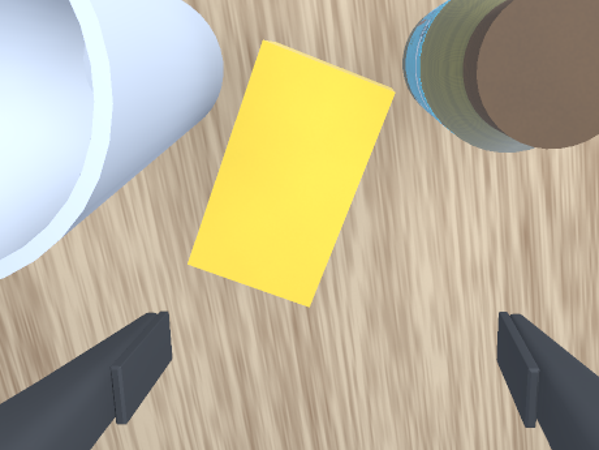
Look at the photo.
(1) What translation, sideways and vertical only, points the jaws at the block?
Solution: 1.8 centimetres left and 3.0 centimetres up
(2) For the cup, give the up-or-down offset from the gripper's boresight in the wrist image.
Solution: 6.1 centimetres up
(3) Please report the up or down distance, in the wrist camera image, between the gripper's pointing line and the bottle.
Solution: 6.4 centimetres up
(4) Moving forward 2 centimetres along where it's aimed, does the hand stay short of the cup? Reply YES or NO.
Solution: YES
(5) Is the bottle further left than the gripper is? Reply YES or NO.
Solution: NO
(6) How far laterally do the gripper fingers have to travel to be aligned with the cup?
Solution: 9.6 centimetres left
